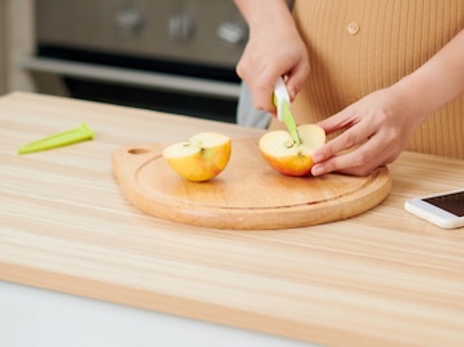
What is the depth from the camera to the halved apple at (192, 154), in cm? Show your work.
Edges: (162, 154), (231, 154)
True size across the line of sight ~ 7.2 cm
Size in pixels = 231 - 162 = 69 px
Focal length ~ 1550 px
Distance from the camera = focal length * true size / size in pixels = 1550 * 7.2 / 69 = 161.7 cm
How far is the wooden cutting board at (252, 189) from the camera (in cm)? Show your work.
Edges: (116, 182), (391, 182)
True size across the line of sight ~ 28.3 cm
Size in pixels = 391 - 116 = 275 px
Distance from the camera = focal length * true size / size in pixels = 1550 * 28.3 / 275 = 159.5 cm
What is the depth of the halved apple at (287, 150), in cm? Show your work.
Edges: (258, 142), (325, 142)
True size across the line of sight ~ 7.1 cm
Size in pixels = 325 - 258 = 67 px
Distance from the camera = focal length * true size / size in pixels = 1550 * 7.1 / 67 = 164.3 cm
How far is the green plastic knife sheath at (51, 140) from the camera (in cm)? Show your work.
Edges: (17, 150), (93, 131)
True size across the line of sight ~ 9.1 cm
Size in pixels = sqrt((93 - 17)**2 + (150 - 131)**2) = 78 px
Distance from the camera = focal length * true size / size in pixels = 1550 * 9.1 / 78 = 180.8 cm
